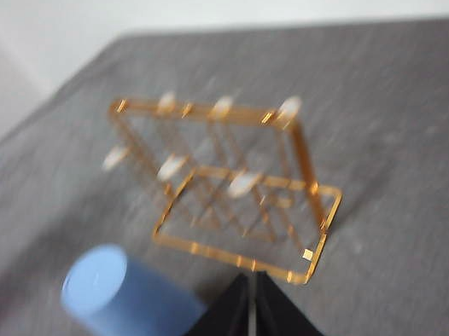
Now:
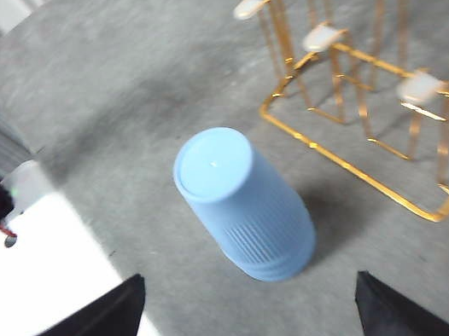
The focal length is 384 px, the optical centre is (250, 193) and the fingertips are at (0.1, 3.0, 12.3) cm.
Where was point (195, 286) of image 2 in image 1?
out of view
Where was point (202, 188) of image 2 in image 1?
[87, 298]
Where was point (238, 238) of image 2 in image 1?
out of view
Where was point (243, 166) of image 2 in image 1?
[121, 272]
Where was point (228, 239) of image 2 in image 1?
out of view
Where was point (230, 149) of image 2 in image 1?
[109, 262]
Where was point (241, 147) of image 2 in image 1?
[119, 258]
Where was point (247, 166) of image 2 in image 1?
[125, 271]
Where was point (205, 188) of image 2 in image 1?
[89, 297]
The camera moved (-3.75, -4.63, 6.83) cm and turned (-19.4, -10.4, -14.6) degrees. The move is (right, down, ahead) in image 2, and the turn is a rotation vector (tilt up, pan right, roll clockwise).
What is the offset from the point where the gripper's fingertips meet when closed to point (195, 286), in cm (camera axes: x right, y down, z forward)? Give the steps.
In image 1: out of view, so can't triangulate
Depth ≈ 37.9 cm
Right of the camera = (x − centre x) × depth ÷ focal length = (195 − 250) × 37.9 ÷ 384 = -5.4 cm
Down from the camera = (y − centre y) × depth ÷ focal length = (286 − 193) × 37.9 ÷ 384 = 9.2 cm
From the fingertips = (right, down, depth) − fingertips = (-5.4, 9.2, 37.9) − (0.1, 3.0, 12.3) = (-5.5, 6.2, 25.6) cm
Between the fingers? no
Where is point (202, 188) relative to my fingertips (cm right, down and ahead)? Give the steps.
In image 1: (87, 298)
Lens distortion: small
Without the rotation = (87, 298) rotated by (19.4, 10.4, 14.6) degrees = (163, 132)
Disparity in y = 132 − 188 = -56 px
Pixels from centre = 132 − 193 = -61 px
Depth = (focal length × move down − pixels from centre × move ahead) ÷ disparity = (384 × (-4.63) − (-61) × 6.83) ÷ (-56) = (-1777.92 − (-416.63)) ÷ (-56) = -1361.29 ÷ (-56) = 24.3 cm
Right of the camera = (x − centre x) × depth ÷ focal length = (202 − 250) × 24.3 ÷ 384 = -3.0 cm
Down from the camera = (y − centre y) × depth ÷ focal length = (188 − 193) × 24.3 ÷ 384 = -0.3 cm
From the fingertips = (right, down, depth) − fingertips = (-3.0, -0.3, 24.3) − (0.1, 3.0, 12.3) = (-3.1, -3.3, 12.0) cm
Between the fingers? no
